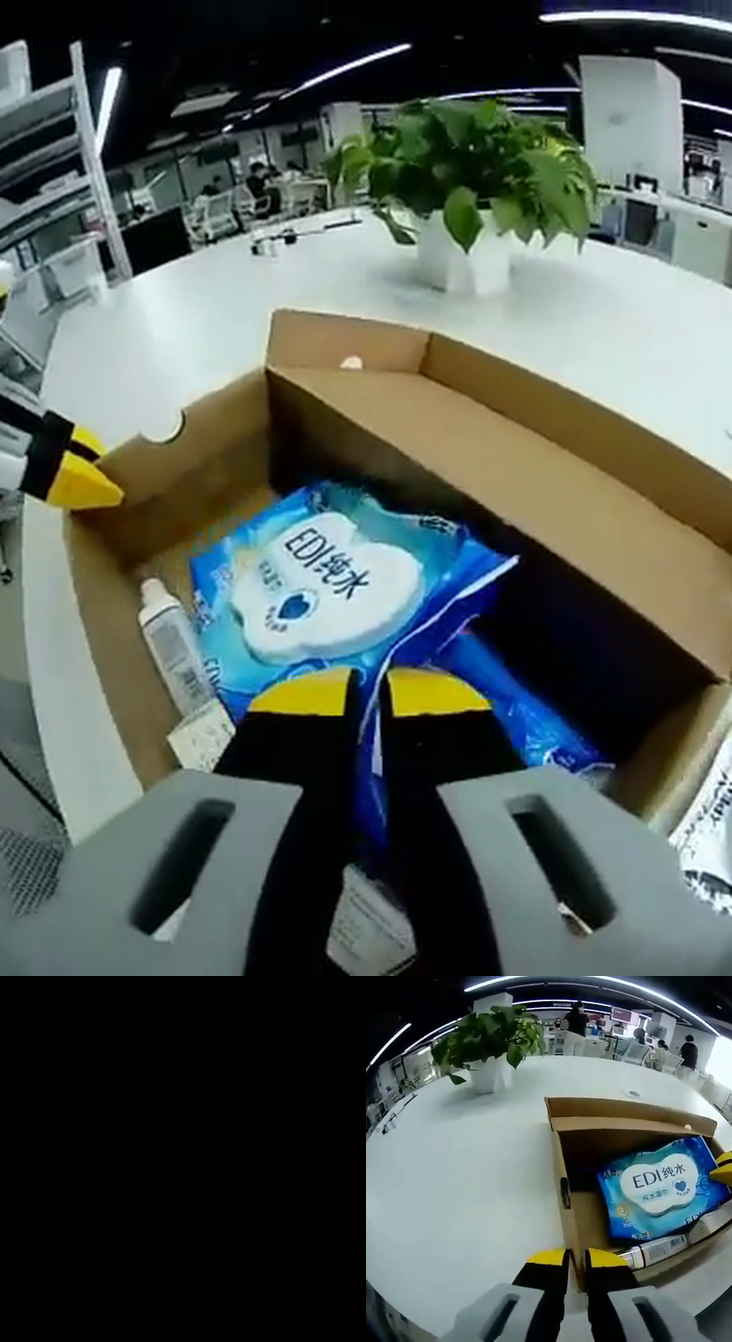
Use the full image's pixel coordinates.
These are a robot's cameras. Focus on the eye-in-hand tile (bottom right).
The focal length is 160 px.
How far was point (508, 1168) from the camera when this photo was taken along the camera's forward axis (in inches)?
10.25

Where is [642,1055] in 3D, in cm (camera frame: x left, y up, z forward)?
(-139.9, 176.1, 189.7)

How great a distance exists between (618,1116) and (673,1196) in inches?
8.48

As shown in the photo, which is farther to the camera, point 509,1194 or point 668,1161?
point 509,1194

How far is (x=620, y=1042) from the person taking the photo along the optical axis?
6.442ft

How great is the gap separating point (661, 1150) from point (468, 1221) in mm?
292

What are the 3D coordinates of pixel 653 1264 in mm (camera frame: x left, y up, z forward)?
(-110, -115, 118)

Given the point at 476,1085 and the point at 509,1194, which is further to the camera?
the point at 476,1085

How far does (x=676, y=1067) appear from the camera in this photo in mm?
1877

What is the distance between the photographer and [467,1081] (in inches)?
24.45

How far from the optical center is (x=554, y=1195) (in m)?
0.22

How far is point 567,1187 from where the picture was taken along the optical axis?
0.13m

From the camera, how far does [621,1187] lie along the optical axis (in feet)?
0.59

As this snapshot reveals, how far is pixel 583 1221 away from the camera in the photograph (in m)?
0.18

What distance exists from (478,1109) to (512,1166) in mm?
255

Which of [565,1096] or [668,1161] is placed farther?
[565,1096]

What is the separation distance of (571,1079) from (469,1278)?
60.2 centimetres
